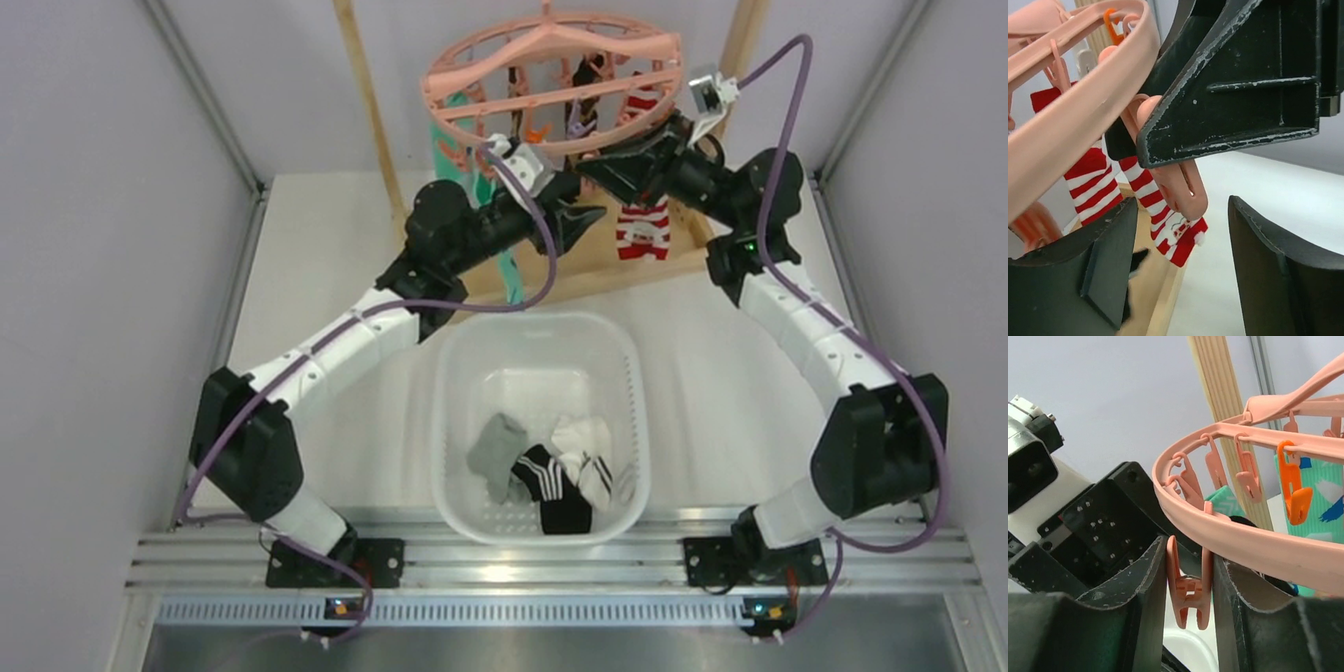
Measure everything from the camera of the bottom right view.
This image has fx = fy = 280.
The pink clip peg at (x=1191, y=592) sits 2.5cm from the gripper's fingertips.
